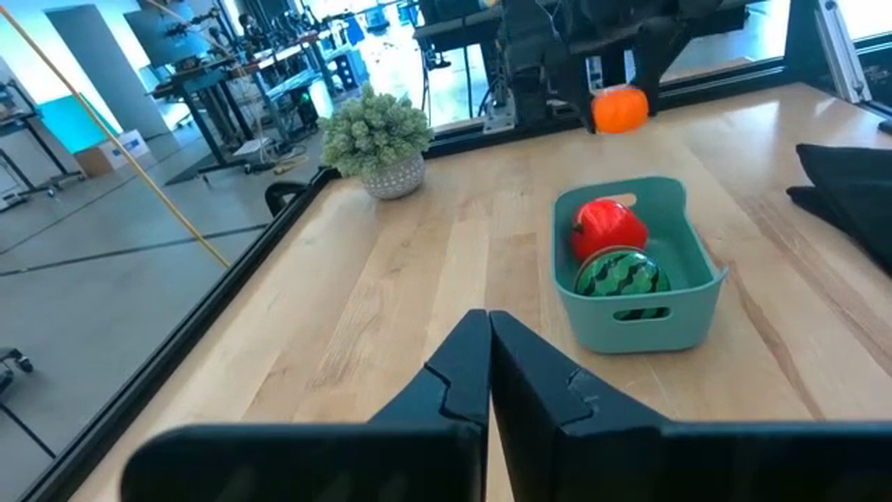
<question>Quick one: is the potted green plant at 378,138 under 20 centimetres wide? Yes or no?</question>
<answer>yes</answer>
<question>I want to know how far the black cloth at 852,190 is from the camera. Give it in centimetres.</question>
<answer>34.8 centimetres</answer>
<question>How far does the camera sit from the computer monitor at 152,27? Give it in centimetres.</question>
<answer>347.2 centimetres</answer>
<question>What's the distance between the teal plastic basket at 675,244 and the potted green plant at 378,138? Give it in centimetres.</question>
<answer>36.0 centimetres</answer>
